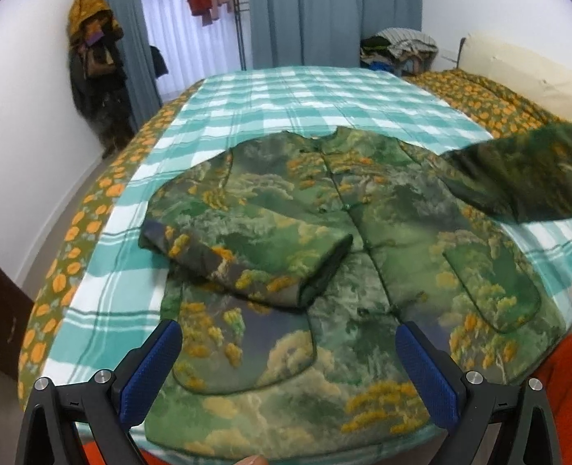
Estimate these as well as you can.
(1) Hey, which is nearer the camera, the jacket @ (331, 265) or the spot at (162, 83)?
Solution: the jacket @ (331, 265)
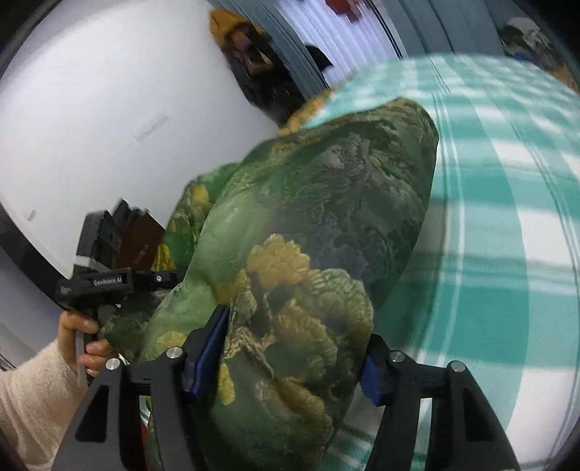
(2) Hey, which is nearer the camera, the spot at (287, 170) or the spot at (236, 126)?
Solution: the spot at (287, 170)
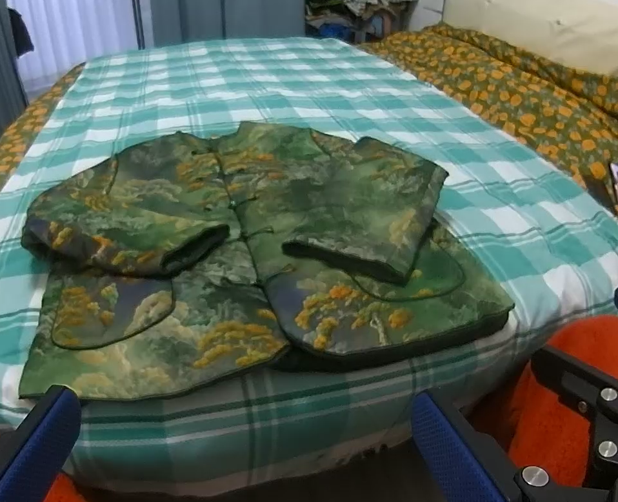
(3) Hey, which is nearer the camera, the spot at (271, 404) or the spot at (56, 39)?
Solution: the spot at (271, 404)
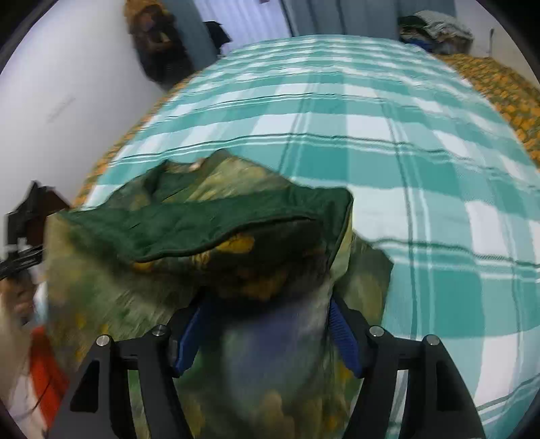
(4) Hey, which is nearer the camera, the spot at (192, 62) or the teal-and-white checked bed cover @ (371, 142)?
Solution: the teal-and-white checked bed cover @ (371, 142)
